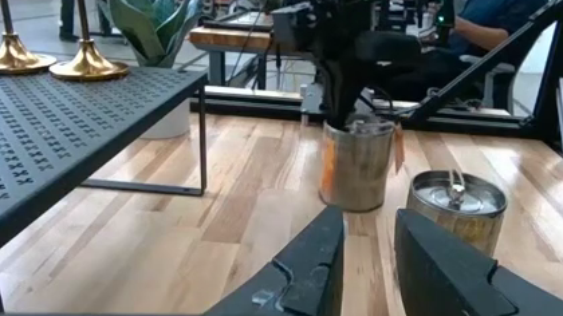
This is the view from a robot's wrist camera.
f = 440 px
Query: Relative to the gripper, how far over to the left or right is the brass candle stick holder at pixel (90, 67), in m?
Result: In the left-right direction, the brass candle stick holder at pixel (90, 67) is displaced from the claw by 0.246 metres left.
